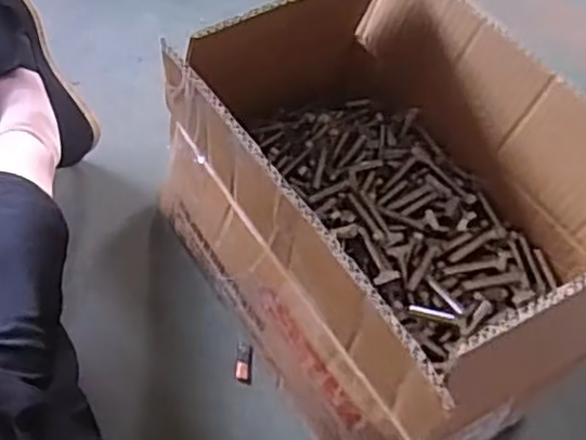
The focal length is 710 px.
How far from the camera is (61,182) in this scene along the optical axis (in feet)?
2.573

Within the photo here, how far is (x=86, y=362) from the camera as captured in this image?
70.0cm

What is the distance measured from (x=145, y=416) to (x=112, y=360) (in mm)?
64

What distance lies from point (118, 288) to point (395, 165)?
30.2 cm

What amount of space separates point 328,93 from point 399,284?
0.762 feet

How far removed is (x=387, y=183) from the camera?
72.7cm

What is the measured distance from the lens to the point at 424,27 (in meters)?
0.699

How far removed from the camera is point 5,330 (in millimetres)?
451

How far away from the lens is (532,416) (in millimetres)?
736

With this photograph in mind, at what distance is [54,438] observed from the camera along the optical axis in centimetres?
47.7

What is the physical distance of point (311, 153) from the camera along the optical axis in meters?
0.719

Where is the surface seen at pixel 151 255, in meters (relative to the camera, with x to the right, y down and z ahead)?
(-0.153, 0.040, 0.772)

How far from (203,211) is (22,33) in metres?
0.276

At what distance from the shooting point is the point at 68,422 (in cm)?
49.8

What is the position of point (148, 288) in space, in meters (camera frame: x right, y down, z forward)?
(-0.152, 0.074, 0.756)

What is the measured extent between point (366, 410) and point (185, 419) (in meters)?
0.195

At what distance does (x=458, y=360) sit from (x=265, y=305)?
19.6 centimetres

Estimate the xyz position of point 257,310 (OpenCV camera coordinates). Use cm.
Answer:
(-3.5, 7.8, 65.4)
